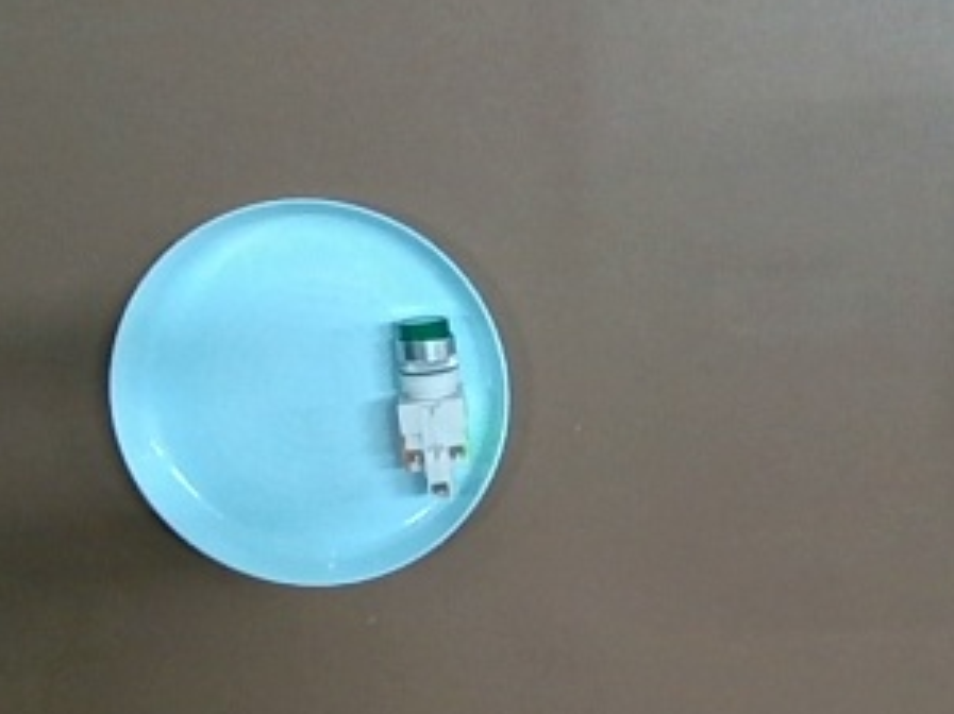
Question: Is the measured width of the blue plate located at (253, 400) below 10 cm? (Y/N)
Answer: N

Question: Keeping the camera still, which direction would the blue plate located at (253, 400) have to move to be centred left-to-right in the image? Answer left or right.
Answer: right

